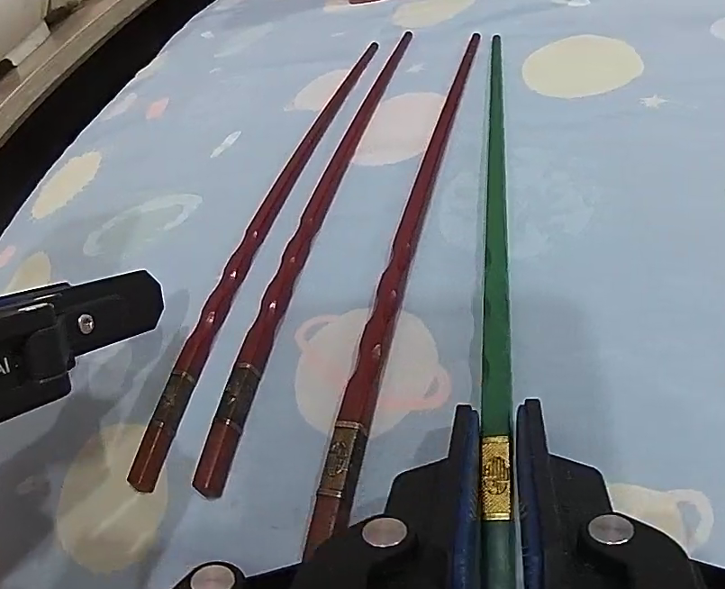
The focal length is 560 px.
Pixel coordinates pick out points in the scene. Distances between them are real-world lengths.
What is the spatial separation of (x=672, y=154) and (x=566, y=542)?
0.457 ft

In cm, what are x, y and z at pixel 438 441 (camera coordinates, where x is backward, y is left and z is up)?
(-13.0, -1.7, -3.5)

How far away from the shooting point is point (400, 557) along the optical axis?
7.4cm

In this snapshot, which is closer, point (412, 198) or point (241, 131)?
point (412, 198)

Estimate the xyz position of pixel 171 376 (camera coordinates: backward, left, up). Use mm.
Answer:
(-176, 64, -26)

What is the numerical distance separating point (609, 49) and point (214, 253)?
0.185 m

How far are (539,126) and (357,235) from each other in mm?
78

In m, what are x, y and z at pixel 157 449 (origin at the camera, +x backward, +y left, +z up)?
(-0.160, 0.065, -0.047)

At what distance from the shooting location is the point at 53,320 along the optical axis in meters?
0.133

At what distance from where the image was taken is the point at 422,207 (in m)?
0.181

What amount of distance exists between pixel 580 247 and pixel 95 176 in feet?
0.944

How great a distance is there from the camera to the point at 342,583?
68 mm

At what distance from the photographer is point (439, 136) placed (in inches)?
7.95

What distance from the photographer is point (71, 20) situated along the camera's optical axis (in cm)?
44.8

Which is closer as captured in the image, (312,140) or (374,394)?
(374,394)

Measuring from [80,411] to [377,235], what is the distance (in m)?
0.129

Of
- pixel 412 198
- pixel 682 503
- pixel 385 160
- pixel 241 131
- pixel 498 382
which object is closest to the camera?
pixel 682 503

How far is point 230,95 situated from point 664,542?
308mm

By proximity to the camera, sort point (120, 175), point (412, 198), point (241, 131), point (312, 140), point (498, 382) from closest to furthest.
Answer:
1. point (498, 382)
2. point (412, 198)
3. point (312, 140)
4. point (241, 131)
5. point (120, 175)

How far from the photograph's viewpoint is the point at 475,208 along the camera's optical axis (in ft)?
0.571

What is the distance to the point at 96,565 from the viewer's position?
0.144 m

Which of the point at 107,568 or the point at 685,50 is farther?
the point at 685,50

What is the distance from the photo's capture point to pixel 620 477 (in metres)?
0.106
